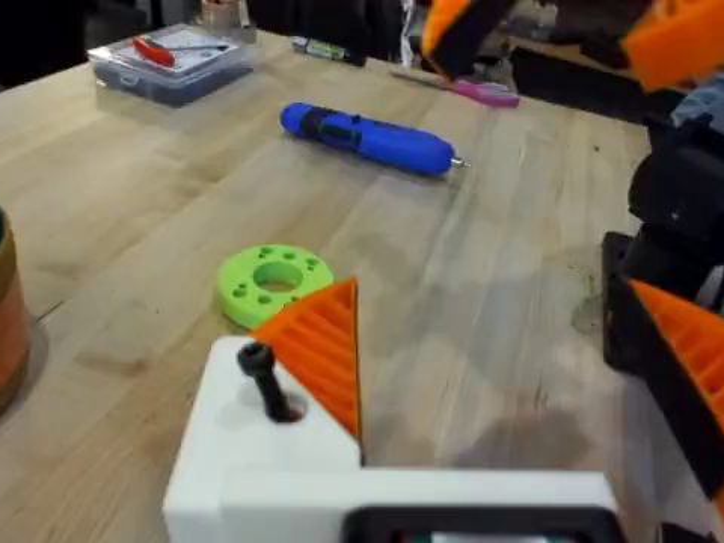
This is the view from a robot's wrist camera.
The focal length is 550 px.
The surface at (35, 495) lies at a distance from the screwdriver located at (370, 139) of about 45.7 centimeters.
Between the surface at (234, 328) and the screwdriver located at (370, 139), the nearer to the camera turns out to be the surface at (234, 328).
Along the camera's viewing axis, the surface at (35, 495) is 27.7 centimeters out.
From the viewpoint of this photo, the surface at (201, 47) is 74.5 centimeters away.
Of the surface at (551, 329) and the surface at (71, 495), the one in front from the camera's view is the surface at (71, 495).
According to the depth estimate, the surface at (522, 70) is 168.4 centimeters from the camera.
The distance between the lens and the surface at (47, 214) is 46.6 centimeters.
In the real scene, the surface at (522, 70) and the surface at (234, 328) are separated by 156.1 centimeters, point to point.
